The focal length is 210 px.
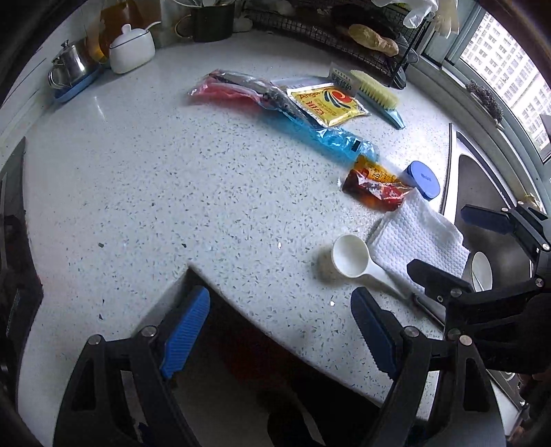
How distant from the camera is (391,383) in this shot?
11.5cm

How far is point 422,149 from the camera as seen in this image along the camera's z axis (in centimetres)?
22.0

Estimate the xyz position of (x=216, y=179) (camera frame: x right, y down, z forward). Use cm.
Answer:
(-4.7, -4.0, 15.6)

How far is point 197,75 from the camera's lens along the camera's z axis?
0.21m

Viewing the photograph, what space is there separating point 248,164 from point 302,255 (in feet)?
0.28

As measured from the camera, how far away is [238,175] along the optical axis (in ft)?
0.53

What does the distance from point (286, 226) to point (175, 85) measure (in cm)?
23.5

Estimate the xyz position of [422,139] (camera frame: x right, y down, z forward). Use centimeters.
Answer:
(21.0, -13.1, 22.9)

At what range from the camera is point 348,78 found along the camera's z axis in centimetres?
21.5

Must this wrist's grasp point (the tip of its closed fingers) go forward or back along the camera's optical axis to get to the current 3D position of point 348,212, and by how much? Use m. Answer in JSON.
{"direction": "forward", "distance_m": 0.032}

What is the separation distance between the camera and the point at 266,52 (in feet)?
0.85

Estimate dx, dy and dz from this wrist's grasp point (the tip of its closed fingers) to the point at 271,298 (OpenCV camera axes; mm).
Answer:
(-3, 9, 0)

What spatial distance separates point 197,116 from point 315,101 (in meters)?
0.13

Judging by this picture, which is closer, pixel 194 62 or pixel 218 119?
pixel 218 119

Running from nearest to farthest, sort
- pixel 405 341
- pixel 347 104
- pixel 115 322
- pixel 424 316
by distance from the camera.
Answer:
pixel 405 341, pixel 115 322, pixel 424 316, pixel 347 104

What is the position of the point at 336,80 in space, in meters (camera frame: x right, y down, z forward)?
(0.085, -0.212, 0.234)

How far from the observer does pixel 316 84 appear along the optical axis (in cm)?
22.9

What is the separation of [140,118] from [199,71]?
116mm

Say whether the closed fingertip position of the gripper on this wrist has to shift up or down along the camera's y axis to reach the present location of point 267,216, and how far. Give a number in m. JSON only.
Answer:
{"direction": "up", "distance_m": 0.045}

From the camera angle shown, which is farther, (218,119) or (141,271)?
(218,119)

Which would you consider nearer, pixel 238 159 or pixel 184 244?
pixel 184 244

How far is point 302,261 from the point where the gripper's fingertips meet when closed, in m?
0.03

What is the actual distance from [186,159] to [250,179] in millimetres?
60

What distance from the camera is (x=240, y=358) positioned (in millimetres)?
125

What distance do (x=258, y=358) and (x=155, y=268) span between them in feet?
0.31

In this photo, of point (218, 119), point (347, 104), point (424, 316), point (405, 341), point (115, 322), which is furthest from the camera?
point (347, 104)

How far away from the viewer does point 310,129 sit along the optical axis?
17.7 centimetres
